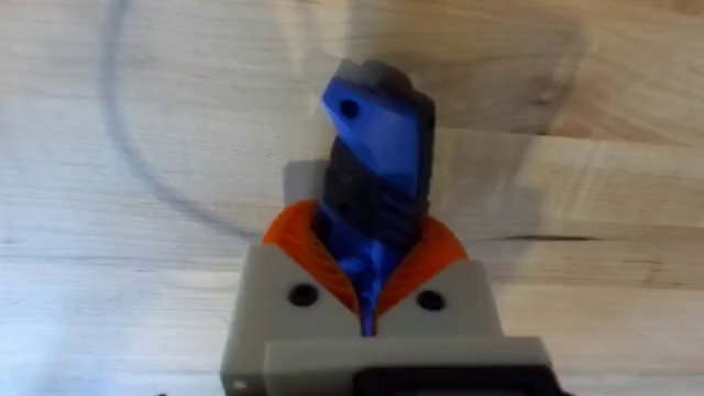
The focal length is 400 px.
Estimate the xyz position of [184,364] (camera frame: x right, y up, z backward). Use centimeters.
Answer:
(-10.9, -10.9, -25.4)

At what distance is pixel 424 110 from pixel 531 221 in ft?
0.315

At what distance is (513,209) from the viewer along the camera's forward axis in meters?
0.213

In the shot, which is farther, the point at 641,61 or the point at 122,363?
the point at 122,363

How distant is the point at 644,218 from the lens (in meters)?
0.222

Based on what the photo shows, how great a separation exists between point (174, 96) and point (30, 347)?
188 millimetres

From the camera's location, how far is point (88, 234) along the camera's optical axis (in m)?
0.202

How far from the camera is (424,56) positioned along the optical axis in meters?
0.170

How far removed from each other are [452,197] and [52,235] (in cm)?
20.2

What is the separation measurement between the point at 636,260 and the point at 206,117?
0.818ft

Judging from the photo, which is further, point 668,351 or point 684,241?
point 668,351

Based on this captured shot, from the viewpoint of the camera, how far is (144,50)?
16.1 centimetres

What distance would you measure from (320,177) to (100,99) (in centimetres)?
9.9

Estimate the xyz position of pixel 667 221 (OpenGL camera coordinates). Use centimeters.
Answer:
(17.3, -1.7, -22.4)

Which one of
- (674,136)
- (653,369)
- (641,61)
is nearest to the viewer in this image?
(641,61)

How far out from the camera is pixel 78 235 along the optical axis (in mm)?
202

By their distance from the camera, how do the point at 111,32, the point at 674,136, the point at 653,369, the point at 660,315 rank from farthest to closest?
1. the point at 653,369
2. the point at 660,315
3. the point at 674,136
4. the point at 111,32

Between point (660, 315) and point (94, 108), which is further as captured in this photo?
point (660, 315)

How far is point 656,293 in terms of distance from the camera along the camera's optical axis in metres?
0.252

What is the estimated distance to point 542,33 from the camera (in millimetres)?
169

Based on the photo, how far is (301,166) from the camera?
192 mm

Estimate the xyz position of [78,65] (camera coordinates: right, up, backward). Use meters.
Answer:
(-0.113, 0.051, -0.162)

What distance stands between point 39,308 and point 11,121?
0.368 feet
